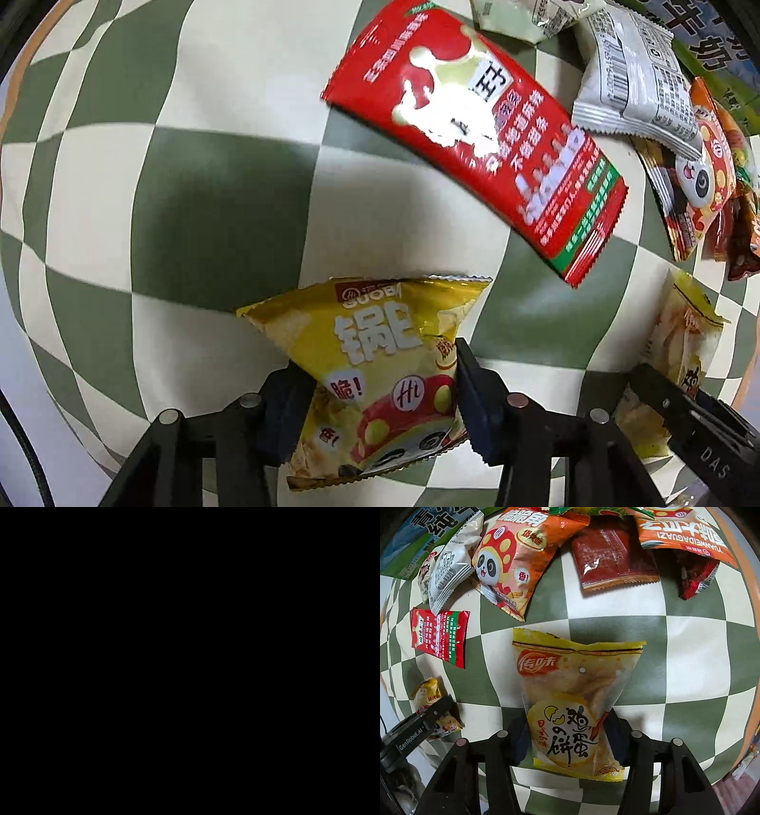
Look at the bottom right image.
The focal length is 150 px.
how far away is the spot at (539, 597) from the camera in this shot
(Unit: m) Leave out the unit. 0.090
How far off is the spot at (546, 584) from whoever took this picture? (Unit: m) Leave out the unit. 0.088
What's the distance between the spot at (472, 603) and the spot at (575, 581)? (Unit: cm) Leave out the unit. 9.3
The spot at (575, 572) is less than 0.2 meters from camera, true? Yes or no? yes
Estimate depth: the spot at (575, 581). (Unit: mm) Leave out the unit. 85
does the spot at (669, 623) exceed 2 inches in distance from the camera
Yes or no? yes
